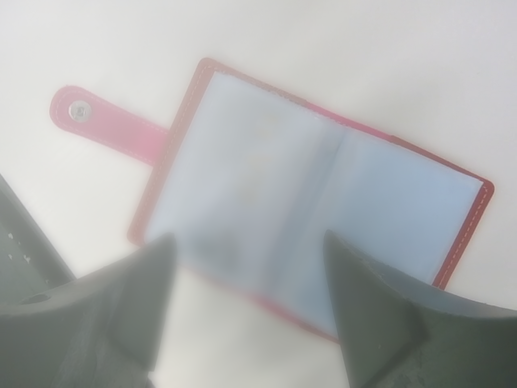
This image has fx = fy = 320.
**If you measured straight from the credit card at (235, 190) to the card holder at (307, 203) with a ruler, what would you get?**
3.6 cm.

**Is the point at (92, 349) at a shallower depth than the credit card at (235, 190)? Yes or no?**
Yes.

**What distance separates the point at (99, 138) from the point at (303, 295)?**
13.1 cm.

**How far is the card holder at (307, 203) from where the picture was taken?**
15.4 cm.

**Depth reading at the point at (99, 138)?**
16.2 cm.

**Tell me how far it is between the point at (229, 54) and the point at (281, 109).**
4.2 cm.

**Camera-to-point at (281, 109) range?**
15.3 cm.

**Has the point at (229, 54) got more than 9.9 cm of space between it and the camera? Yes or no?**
Yes.

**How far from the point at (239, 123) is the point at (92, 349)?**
11.4 cm.

